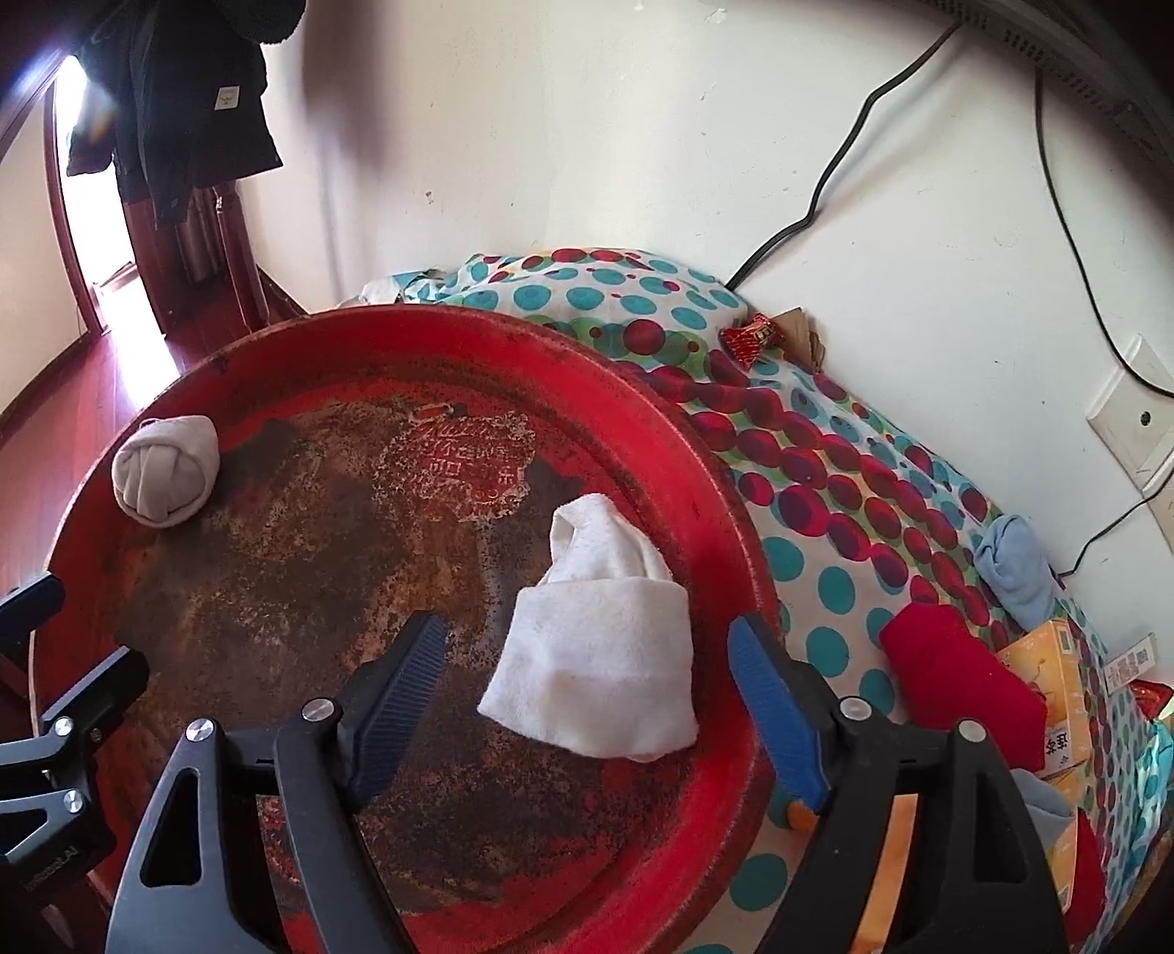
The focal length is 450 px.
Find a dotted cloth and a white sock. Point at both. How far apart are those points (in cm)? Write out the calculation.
Dotted cloth: pixel (821, 456), depth ~ 24.9 cm
White sock: pixel (602, 646), depth ~ 11.8 cm
Offset across the image ~ 15.4 cm
Depth offset = 24.9 - 11.8 = 13.1 cm
Distance = sqrt(offset across the image**2 + depth offset**2) = sqrt(15.4**2 + 13.1**2) = 20.2 cm
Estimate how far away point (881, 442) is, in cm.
27.0
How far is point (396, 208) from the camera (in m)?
0.55
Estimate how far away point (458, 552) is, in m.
0.18
